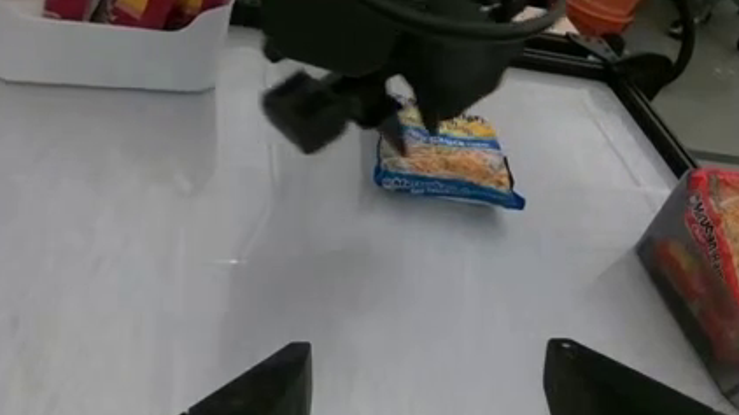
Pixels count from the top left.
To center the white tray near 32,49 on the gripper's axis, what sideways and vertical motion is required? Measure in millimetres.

left: 262, up: 59

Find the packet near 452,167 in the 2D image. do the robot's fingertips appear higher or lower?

lower

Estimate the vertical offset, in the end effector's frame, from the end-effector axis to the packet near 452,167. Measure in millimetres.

down: 32

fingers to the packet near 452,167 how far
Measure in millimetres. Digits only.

373

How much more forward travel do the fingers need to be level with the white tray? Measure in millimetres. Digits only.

345

